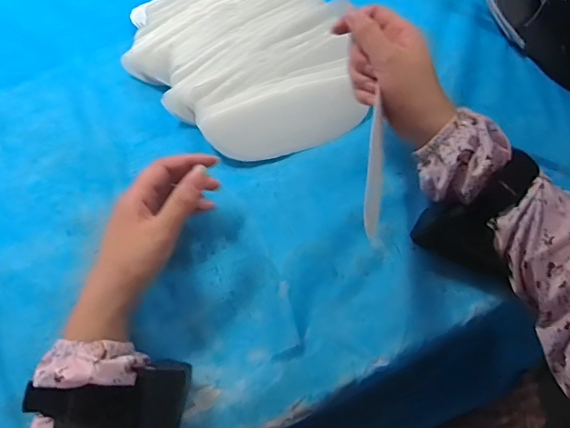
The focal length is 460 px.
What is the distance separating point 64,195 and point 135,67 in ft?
0.49

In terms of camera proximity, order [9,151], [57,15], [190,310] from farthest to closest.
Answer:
[57,15] > [9,151] > [190,310]

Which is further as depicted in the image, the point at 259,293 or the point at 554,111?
the point at 554,111

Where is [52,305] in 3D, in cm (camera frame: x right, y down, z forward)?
(-19.9, 7.8, 39.5)

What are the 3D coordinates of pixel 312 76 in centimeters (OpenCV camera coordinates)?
(2.7, -13.7, 46.0)

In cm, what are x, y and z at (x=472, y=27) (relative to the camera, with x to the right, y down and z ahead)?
(21.2, -21.1, 52.3)

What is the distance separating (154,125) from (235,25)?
0.13 meters

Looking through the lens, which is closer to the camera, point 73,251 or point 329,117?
point 73,251

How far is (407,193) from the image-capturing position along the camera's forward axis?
0.44 meters

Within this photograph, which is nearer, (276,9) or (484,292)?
(484,292)

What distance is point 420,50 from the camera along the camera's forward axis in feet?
1.23

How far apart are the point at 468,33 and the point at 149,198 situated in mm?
399

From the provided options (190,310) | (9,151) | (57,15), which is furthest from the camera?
(57,15)

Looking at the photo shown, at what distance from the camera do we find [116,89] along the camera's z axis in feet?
1.59

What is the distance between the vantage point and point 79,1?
531 mm

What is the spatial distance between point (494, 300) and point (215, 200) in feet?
0.86

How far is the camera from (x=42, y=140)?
0.46m

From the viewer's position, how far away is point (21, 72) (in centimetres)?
49.0

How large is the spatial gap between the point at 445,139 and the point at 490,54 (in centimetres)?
20.3

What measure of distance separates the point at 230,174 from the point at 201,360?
171mm

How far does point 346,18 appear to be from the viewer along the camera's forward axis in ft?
1.28

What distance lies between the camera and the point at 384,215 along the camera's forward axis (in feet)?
1.41

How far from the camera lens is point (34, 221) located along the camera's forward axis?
0.42m
